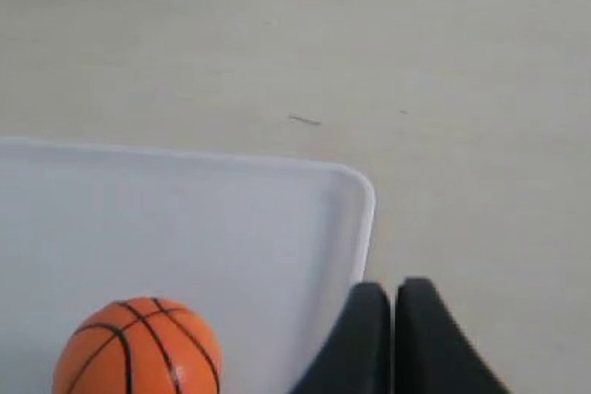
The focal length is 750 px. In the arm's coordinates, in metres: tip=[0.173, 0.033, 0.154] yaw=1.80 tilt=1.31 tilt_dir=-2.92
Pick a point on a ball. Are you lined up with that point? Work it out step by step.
Ball: at (139, 382)
Where the gripper would land if lowered straight down: below the picture
Offset right in the picture ≈ -0.081 m
Offset up in the picture ≈ 0.083 m
Picture right, in the arm's axes = (cos(yaw), sin(yaw)) = (cos(1.80), sin(1.80)) = (-0.227, 0.974)
Picture up, in the arm's axes = (-sin(yaw), cos(yaw)) = (-0.974, -0.227)
Move = offset right * picture right + offset up * picture up = -0.081 * (-0.227, 0.974) + 0.083 * (-0.974, -0.227) = (-0.062, -0.098) m
Goal = tip + move = (0.173, 0.033) + (-0.062, -0.098) = (0.111, -0.065) m
Length of the move = sqrt((-0.062)^2 + (-0.098)^2) = 0.116 m
Lined up (within 0.02 m)? 0.116 >= 0.02, so no
